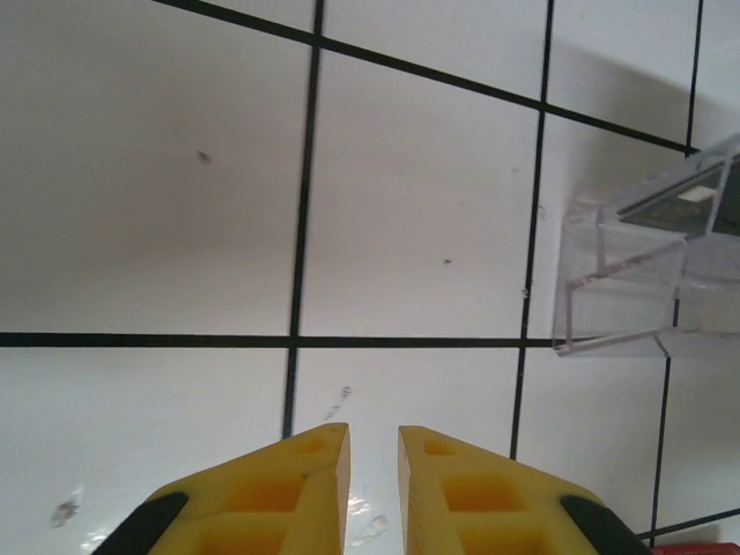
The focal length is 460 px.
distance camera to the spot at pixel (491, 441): 7.5 inches
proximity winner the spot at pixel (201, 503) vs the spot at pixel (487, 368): the spot at pixel (201, 503)
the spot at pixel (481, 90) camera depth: 7.0 inches
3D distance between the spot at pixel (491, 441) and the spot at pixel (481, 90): 5.6 inches
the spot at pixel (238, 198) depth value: 5.6 inches
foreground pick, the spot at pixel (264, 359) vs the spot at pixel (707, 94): the spot at pixel (264, 359)
